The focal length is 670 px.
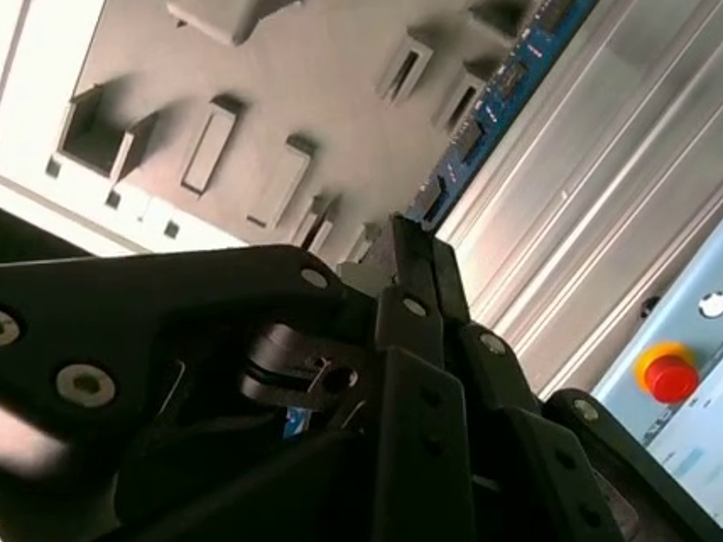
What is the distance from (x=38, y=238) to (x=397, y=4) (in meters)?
1.155

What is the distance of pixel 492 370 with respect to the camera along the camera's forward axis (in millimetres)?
122

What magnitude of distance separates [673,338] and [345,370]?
0.342 meters

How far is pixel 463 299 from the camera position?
14.6 centimetres

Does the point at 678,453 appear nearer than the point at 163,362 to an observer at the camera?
No

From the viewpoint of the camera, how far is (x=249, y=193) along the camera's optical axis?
1.345ft

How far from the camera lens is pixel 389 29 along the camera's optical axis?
0.367m

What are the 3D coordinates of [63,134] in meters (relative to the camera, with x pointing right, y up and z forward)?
(-0.159, 0.073, 0.360)

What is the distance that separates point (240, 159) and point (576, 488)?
34.0 cm

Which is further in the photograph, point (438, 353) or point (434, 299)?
point (434, 299)

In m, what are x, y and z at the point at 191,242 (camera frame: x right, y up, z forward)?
(-0.109, 0.018, 0.435)

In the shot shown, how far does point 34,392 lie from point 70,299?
0.018 m

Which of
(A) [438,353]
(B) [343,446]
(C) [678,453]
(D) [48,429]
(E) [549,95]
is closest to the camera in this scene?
(D) [48,429]

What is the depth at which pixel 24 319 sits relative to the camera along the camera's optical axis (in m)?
0.077

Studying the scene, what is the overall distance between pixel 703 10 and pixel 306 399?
35.2cm

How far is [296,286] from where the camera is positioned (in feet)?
0.366

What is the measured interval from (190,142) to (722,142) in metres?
0.310

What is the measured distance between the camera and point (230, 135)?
395 millimetres

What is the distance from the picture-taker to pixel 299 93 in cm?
38.3

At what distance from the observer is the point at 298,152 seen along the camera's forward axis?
38.6 cm

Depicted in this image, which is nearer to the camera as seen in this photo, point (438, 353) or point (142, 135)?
point (438, 353)

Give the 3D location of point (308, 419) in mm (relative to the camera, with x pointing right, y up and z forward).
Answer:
(-9, -26, 115)

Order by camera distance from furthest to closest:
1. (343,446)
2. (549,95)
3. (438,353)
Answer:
(549,95) > (438,353) > (343,446)
